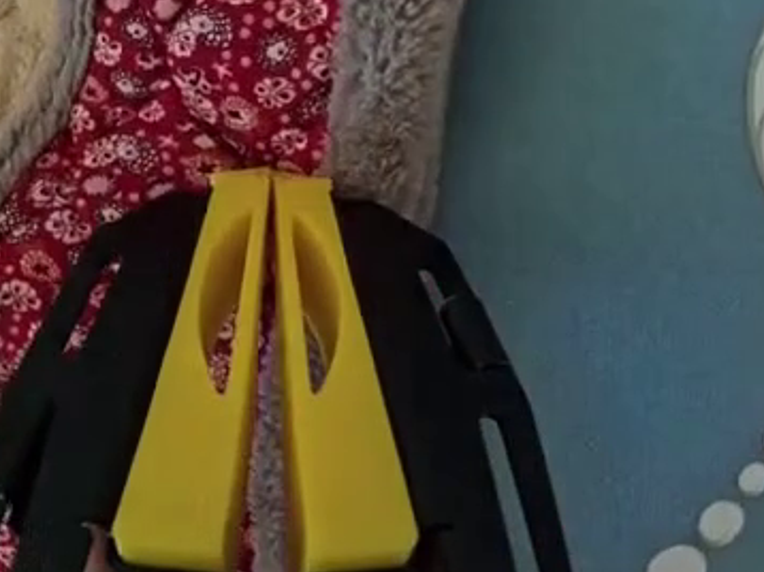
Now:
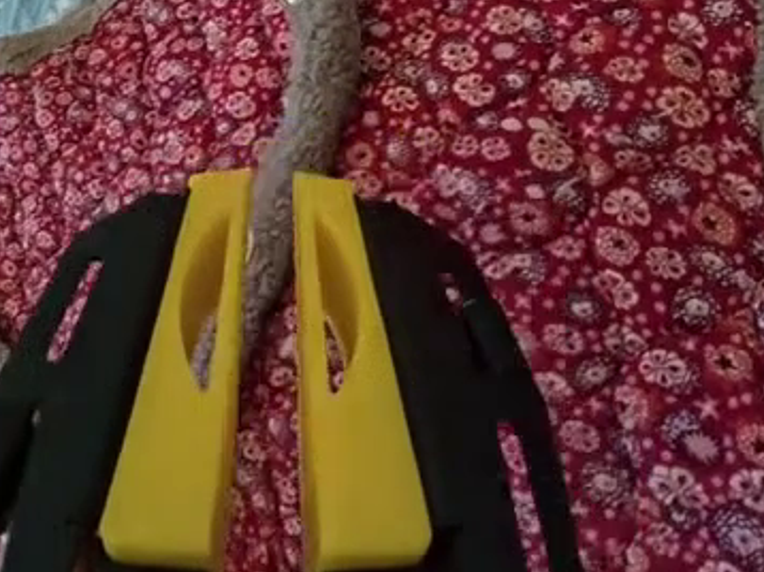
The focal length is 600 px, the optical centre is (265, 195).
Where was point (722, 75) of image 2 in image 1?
hidden
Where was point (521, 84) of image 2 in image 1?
hidden
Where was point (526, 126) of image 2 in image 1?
out of view
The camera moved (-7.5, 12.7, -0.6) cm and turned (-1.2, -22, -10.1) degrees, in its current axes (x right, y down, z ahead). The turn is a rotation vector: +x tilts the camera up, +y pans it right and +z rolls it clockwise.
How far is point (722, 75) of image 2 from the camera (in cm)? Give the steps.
In image 1: hidden, so can't triangulate
Estimated depth ≈ 13.5 cm
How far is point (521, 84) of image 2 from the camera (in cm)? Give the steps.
In image 1: hidden, so can't triangulate
Estimated depth ≈ 17.4 cm
